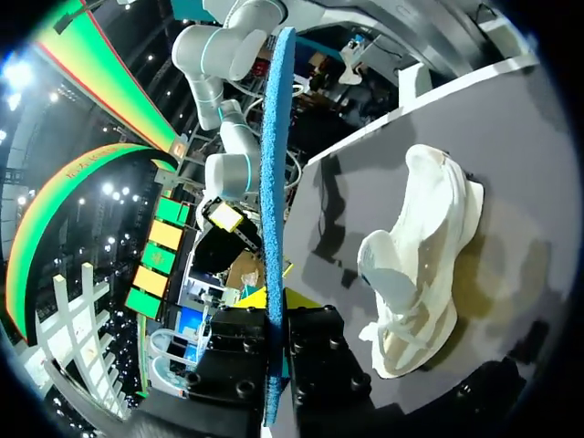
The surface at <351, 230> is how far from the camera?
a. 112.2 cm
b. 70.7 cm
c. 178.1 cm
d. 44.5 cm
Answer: d
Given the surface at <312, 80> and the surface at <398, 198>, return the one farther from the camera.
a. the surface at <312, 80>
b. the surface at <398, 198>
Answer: a
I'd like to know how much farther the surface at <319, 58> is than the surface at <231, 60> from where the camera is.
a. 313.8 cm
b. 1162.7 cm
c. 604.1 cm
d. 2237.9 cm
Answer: a
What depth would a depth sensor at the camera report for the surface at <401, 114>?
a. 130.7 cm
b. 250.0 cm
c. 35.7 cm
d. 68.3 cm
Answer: c
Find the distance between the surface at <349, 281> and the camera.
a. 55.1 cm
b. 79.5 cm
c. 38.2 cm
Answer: c
